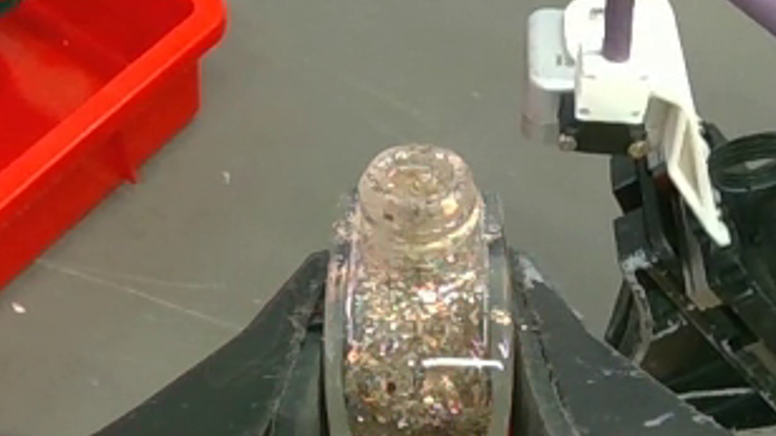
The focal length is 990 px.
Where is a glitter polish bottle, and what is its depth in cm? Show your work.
Position in the image: (416, 298)
Opposite edges: (326, 345), (510, 345)
Apparent size = 510 - 326 = 184 px
Physical size ~ 2.0 cm
Distance = focal length * physical size / apparent size = 990 * 2.0 / 184 = 10.8 cm
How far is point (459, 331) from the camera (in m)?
0.105
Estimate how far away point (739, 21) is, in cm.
58.5
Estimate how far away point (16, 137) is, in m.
0.489
